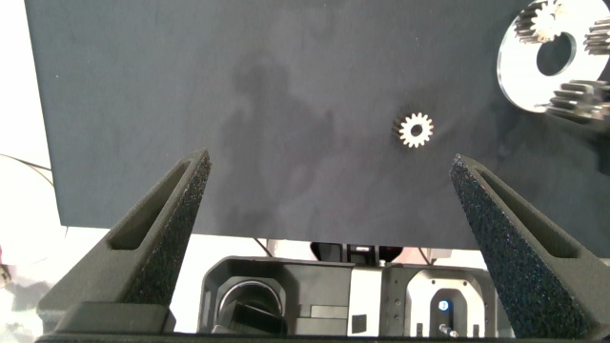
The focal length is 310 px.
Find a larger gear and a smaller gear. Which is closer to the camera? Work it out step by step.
Larger gear: at (537, 28), depth ≈ 33.3 cm
Smaller gear: at (414, 127), depth ≈ 37.5 cm
Compare the depths: 33.3 < 37.5
Closer to the camera: larger gear
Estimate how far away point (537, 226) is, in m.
0.089
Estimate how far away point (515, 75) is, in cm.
37.3
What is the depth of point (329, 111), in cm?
37.6
